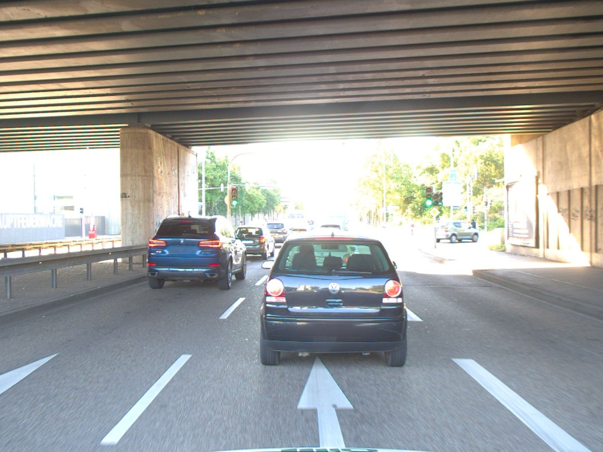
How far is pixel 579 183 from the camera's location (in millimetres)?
20339

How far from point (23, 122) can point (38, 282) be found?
1139 cm

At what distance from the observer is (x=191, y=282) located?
14.4 meters

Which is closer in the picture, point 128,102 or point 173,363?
point 173,363

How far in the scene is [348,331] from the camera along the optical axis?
595 cm

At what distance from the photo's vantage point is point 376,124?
24.1 m

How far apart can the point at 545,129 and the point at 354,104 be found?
9.54m

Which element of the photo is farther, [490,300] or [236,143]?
[236,143]

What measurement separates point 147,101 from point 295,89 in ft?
16.0

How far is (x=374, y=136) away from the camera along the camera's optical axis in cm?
2742

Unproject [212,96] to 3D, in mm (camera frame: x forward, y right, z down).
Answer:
(18342, -2687, -3737)

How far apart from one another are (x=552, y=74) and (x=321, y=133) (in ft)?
39.6

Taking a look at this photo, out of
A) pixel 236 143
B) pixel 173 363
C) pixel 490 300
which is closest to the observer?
pixel 173 363

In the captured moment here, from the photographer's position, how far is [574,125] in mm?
20684

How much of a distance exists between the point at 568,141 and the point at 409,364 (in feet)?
57.1

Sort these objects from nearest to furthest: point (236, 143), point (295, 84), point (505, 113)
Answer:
point (295, 84), point (505, 113), point (236, 143)

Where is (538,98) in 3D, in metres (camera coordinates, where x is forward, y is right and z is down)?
(19.99, 7.78, -3.99)

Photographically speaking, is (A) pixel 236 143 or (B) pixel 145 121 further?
(A) pixel 236 143

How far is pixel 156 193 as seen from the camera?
75.3 feet

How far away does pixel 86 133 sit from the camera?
25.4m

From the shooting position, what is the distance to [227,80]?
52.9 feet

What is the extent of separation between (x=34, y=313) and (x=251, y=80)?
8.42 meters

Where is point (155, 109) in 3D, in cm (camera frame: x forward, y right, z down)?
(2001, -480, -366)
